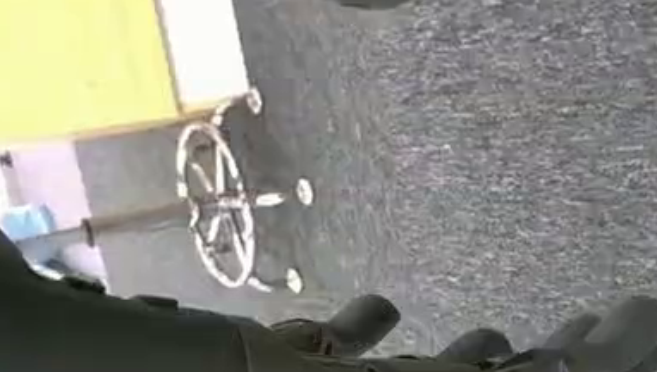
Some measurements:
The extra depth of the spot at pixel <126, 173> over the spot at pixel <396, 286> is 85.5 cm.
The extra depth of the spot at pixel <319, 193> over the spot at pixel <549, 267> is 36.7 cm.
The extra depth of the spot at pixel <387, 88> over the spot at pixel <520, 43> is 19.8 cm.
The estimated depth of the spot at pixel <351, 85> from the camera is 98.7 cm.
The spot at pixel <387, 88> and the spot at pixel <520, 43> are 22.9 cm apart.
